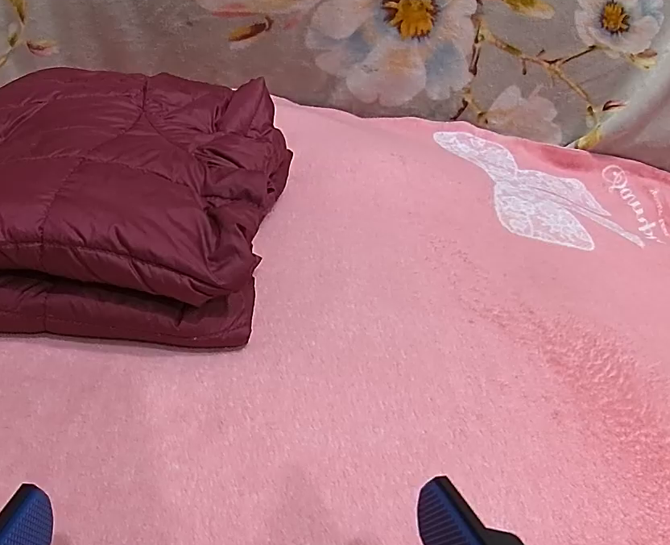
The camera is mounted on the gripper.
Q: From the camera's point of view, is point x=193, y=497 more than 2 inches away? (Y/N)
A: Y.
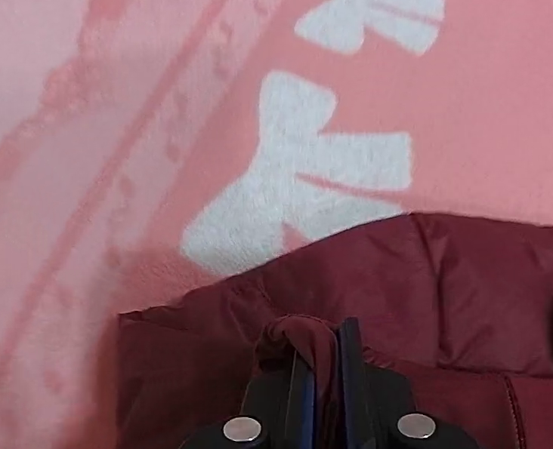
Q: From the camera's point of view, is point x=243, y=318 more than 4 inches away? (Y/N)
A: Y.
